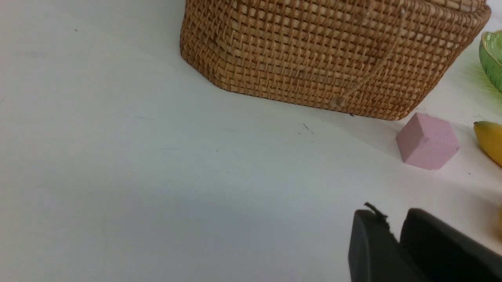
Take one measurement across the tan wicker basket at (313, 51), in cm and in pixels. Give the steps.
True size ≈ 24.7 cm
Opposite edges: (184, 60), (455, 60)
Size in pixels = 455 − 184 = 271 px
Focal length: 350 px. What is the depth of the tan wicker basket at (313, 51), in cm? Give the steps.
Depth = focal length × true size ÷ size in pixels = 350 × 24.7 ÷ 271 = 31.9 cm
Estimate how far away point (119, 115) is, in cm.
26.7
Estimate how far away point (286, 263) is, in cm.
22.1
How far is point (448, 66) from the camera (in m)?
0.328
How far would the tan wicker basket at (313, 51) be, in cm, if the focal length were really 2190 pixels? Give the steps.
Depth = focal length × true size ÷ size in pixels = 2190 × 24.7 ÷ 271 = 199.6 cm
